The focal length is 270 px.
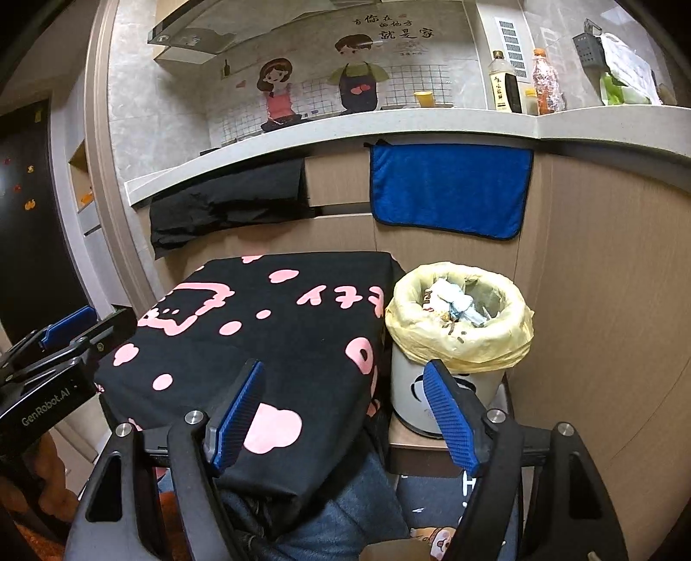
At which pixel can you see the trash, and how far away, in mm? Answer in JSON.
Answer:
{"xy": [458, 302], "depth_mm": 420}

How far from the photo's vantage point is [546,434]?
63mm

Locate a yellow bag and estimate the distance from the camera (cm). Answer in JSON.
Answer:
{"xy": [471, 345], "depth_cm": 33.0}

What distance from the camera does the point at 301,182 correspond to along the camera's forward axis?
0.596 m

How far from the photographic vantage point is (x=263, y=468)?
228 millimetres

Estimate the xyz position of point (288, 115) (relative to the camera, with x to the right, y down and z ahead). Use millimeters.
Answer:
(-256, -826, 1024)

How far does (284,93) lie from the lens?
38.08 inches

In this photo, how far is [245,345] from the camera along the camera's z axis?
0.410m

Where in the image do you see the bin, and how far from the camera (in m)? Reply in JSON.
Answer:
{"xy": [415, 393], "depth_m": 0.436}

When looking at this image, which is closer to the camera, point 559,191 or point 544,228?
point 559,191

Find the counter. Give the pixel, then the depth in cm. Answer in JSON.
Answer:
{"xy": [346, 125], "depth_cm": 49.6}

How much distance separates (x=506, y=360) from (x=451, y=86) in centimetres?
107.6

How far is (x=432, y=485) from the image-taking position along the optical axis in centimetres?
55.0

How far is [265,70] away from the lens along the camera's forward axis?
0.912m

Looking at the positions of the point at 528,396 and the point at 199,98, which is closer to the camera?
the point at 528,396

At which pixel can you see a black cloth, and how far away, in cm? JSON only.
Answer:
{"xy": [229, 203], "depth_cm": 64.4}

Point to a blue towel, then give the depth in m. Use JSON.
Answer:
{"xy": [449, 190], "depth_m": 0.526}

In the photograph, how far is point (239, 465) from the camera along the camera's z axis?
0.230 m

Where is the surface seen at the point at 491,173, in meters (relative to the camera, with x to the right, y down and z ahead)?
(0.324, -0.263, 0.476)

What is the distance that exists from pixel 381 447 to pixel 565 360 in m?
0.388

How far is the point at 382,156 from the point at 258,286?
15.99 inches

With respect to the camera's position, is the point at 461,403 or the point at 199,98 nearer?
the point at 461,403
